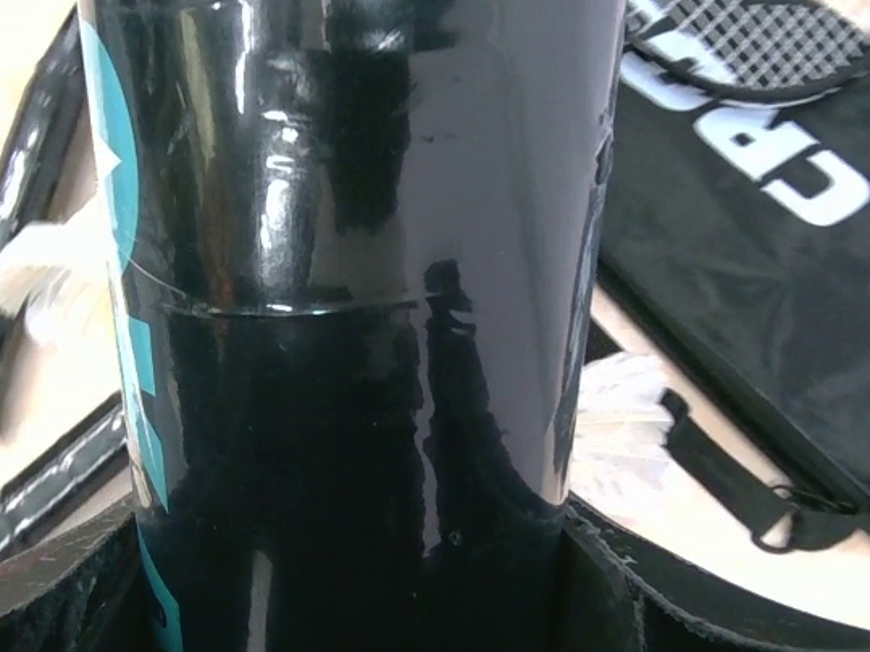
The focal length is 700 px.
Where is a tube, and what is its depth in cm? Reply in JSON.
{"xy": [352, 142], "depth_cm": 6.4}
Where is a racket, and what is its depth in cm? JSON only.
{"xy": [761, 49], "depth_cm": 33.3}
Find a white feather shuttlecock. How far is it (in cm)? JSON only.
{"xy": [63, 307], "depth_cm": 28.6}
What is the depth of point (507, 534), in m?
0.087
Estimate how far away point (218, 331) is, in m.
0.072
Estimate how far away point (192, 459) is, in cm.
7.9
